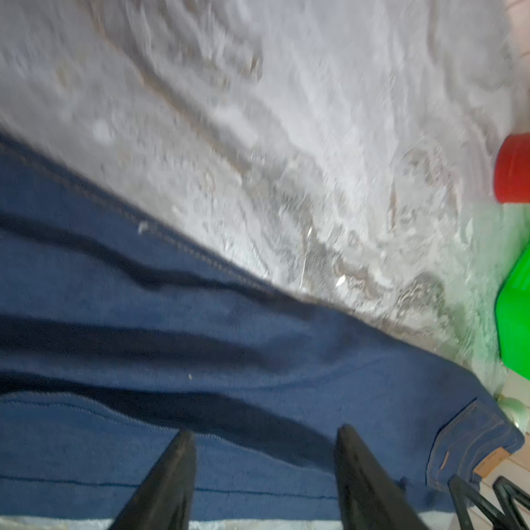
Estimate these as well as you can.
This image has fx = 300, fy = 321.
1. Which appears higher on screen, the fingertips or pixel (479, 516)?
The fingertips
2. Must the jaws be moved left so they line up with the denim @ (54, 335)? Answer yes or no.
Yes
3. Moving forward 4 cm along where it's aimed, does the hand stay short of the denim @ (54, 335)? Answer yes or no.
Yes
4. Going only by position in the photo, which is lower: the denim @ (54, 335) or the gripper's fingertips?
The gripper's fingertips
